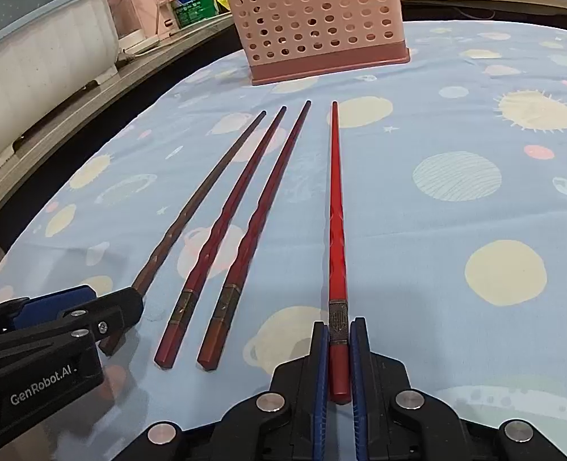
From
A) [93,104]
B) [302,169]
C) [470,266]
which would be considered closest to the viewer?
[470,266]

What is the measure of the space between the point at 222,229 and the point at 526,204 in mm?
163

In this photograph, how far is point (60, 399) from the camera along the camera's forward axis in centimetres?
8.8

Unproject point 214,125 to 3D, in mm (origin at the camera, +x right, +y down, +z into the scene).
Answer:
(-70, -101, 330)

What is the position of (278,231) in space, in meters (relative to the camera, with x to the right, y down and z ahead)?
(-0.003, 0.000, 0.183)

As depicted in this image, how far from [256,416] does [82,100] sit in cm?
56.7

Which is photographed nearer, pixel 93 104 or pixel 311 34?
pixel 311 34

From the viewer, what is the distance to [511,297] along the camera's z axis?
112 millimetres

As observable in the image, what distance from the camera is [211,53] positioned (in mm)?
710

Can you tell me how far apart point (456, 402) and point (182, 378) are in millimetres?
107

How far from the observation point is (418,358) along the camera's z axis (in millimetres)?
110

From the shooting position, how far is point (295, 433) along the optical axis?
6.6cm

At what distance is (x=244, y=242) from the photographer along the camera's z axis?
18.3cm

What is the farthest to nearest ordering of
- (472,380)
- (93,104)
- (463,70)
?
1. (93,104)
2. (463,70)
3. (472,380)

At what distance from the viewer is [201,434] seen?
0.222 feet

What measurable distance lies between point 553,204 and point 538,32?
43.1 centimetres

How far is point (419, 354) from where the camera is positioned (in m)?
0.111

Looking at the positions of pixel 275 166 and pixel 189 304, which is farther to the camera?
pixel 275 166

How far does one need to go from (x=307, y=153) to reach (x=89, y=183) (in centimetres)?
25.9

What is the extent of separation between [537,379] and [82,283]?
0.259 metres

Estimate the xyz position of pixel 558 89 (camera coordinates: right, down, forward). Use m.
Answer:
(0.226, -0.126, 0.213)

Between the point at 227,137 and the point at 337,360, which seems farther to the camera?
the point at 227,137

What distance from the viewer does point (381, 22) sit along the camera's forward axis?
1.011ft
